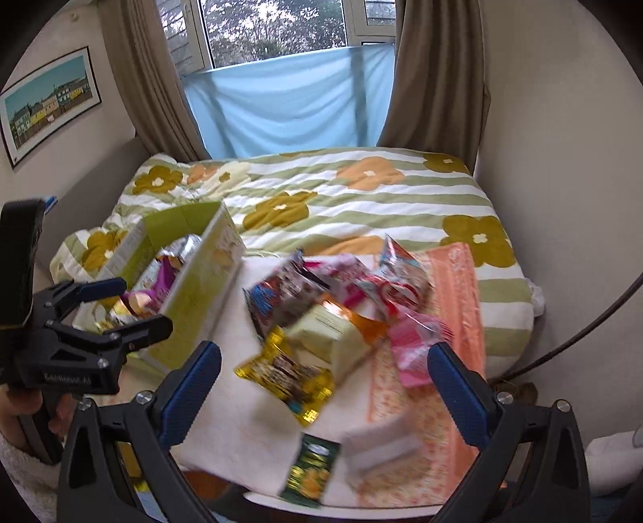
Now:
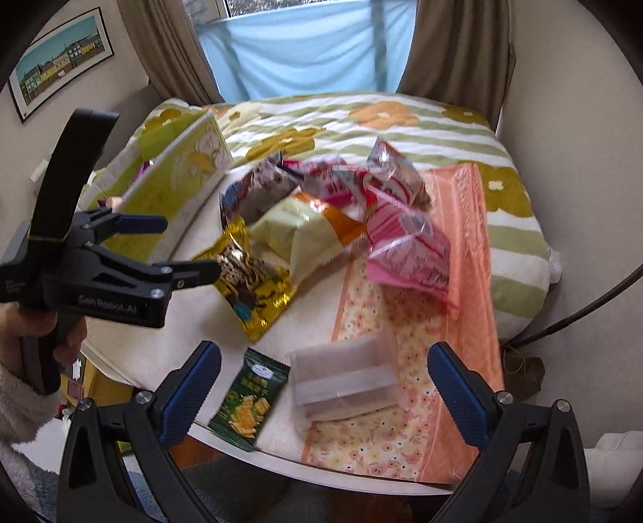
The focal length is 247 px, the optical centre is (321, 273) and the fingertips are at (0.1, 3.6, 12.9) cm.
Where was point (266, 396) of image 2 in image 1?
[325, 467]
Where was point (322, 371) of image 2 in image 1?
[368, 445]
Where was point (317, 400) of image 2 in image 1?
[368, 465]
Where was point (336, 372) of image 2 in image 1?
[379, 444]
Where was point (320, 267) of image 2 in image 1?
[353, 365]
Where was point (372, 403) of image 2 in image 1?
[405, 459]
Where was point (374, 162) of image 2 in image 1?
[388, 267]
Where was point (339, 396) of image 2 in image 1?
[383, 461]
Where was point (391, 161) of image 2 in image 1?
[402, 266]
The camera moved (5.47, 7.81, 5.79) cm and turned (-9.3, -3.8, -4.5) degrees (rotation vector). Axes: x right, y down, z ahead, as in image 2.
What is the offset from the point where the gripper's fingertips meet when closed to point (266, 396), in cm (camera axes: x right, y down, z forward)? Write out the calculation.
Match in image 1: (325, 467)
Lens distortion: large, but it mostly cancels out here
Without the rotation = (325, 467) rotated by (9.3, 3.8, 4.5) degrees = (328, 410)
Disparity in x = 328 - 266 = 62 px
Pixels from centre = 328 - 321 = 7 px
Depth = (focal length × move right - pixels from centre × move ahead) / disparity = (247 × 5.47 - 7 × 5.79) / 62 = (1351.09 - 40.53) / 62 = 1310.56 / 62 = 21.1 cm
Right of the camera ≈ -5.2 cm
Down from the camera ≈ 11.6 cm
From the fingertips = (right, down, depth) - fingertips = (-5.2, 11.6, 21.1) - (0.1, 3.6, 12.9) = (-5.3, 8.0, 8.2) cm
Would the fingertips close on that exact spot? no
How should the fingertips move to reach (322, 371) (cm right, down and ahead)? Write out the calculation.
Match in image 1: (368, 445)
Lens distortion: too large to triangulate
Depth ≈ 19.1 cm
Right of the camera ≈ 0.1 cm
Down from the camera ≈ 7.9 cm
From the fingertips = (right, down, depth) - fingertips = (0.1, 7.9, 19.1) - (0.1, 3.6, 12.9) = (0.0, 4.3, 6.2) cm
Would the fingertips close on that exact spot? no
